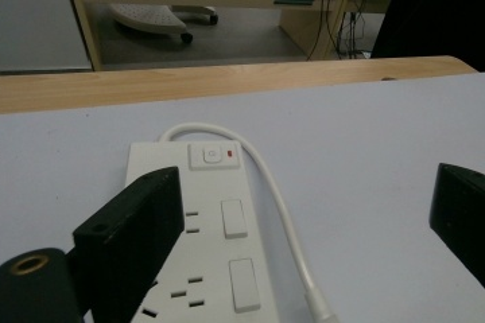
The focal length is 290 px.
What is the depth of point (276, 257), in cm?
21.0
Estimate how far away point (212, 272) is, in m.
0.168
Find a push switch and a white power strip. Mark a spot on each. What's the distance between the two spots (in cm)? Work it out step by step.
Push switch: pixel (243, 279), depth ≈ 16.7 cm
White power strip: pixel (213, 285), depth ≈ 16.3 cm
Gap in the image plane ≈ 1.6 cm
Depth gap = 16.7 - 16.3 = 0.4 cm
Total distance = √(gap in the image plane² + depth gap²) = √(1.6² + 0.4²) = 1.6 cm
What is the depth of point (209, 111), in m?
0.305
